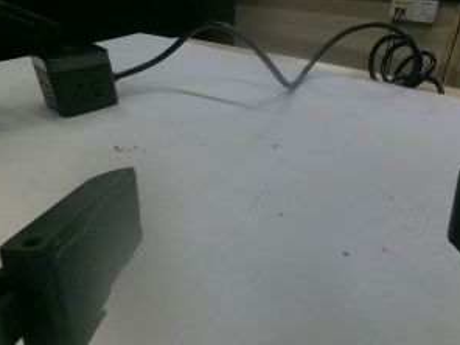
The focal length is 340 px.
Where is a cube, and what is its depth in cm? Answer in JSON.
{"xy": [76, 80], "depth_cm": 31.8}
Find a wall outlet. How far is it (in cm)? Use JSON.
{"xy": [414, 10], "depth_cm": 127.2}
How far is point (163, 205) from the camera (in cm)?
21.6
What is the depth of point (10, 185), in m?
0.23
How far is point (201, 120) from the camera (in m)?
0.32
